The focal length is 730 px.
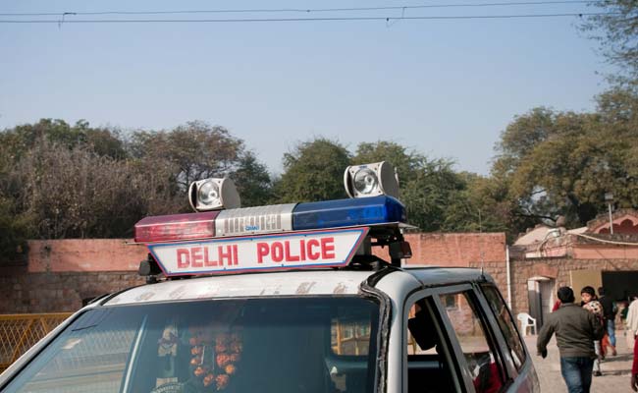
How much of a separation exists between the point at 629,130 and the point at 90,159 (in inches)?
894

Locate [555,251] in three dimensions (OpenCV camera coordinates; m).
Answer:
(9.10, 2.10, 28.17)

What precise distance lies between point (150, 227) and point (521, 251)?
28.2m

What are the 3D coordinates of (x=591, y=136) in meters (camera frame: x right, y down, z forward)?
(17.66, -3.91, 47.41)

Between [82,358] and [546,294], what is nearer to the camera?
[82,358]

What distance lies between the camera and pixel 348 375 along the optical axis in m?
2.71

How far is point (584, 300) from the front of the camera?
11.4 metres

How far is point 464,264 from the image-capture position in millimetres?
25016

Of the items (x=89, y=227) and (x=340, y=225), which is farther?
(x=89, y=227)

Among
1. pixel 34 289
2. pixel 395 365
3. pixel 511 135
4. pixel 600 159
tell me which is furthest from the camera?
pixel 511 135

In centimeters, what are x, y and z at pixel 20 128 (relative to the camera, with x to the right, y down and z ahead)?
(-1818, -415, 4447)

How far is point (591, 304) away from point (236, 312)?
32.7ft

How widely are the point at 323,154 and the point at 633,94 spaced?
61.2 ft

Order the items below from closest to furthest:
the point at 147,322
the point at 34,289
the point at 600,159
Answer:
the point at 147,322, the point at 34,289, the point at 600,159

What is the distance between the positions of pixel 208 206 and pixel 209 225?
64 centimetres

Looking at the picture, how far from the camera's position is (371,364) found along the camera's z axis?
8.04 ft

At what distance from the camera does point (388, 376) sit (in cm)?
235

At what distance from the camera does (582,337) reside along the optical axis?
27.0 feet

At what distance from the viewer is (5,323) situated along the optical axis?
10797 millimetres

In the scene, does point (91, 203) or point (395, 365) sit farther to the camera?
point (91, 203)

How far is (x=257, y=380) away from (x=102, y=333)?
2.53 feet

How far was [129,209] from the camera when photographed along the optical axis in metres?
33.0

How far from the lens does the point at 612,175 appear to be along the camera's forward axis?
146 ft
